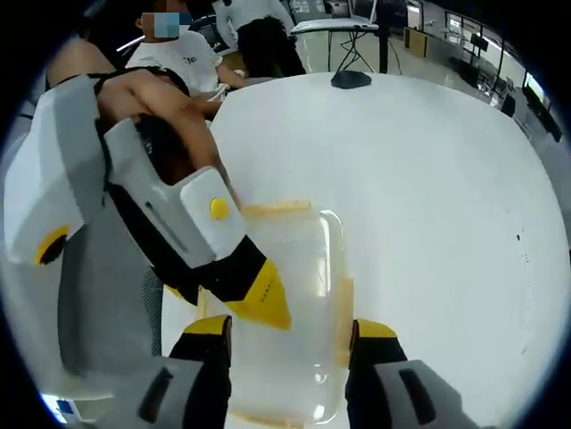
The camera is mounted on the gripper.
Query: Looking at this photo, what's the depth of the point at (x=448, y=230), in cm? Answer in a sentence.
Result: The depth of the point at (x=448, y=230) is 17.6 cm.
Query: Let me know the depth of the point at (x=398, y=316). (in cm) Answer in a sentence.
Result: From the viewpoint of this photo, the point at (x=398, y=316) is 15.9 cm away.
Query: Find the distance between the point at (x=238, y=79) and the camera. (in cm) Answer in a sentence.
Result: From the look of it, the point at (x=238, y=79) is 70.0 cm from the camera.
